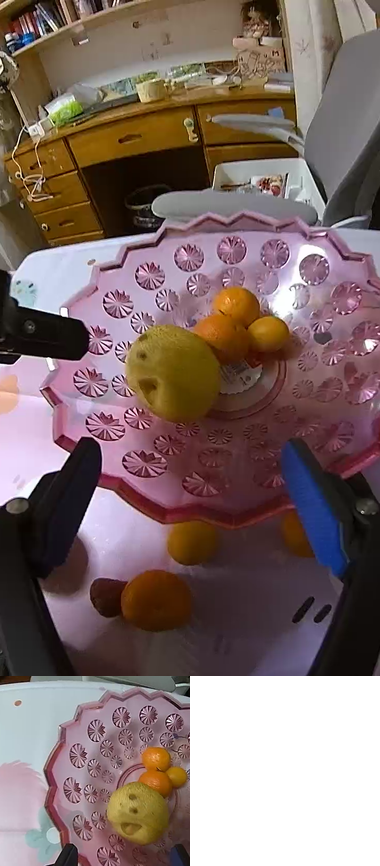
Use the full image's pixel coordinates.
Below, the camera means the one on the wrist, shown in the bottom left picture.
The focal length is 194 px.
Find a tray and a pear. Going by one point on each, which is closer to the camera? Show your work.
Tray: pixel (91, 737), depth ≈ 23.2 cm
Pear: pixel (137, 816), depth ≈ 19.4 cm
Compare the depths: 19.4 < 23.2
Closer to the camera: pear
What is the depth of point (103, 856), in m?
0.199
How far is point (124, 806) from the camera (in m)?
0.197
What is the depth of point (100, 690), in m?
0.306
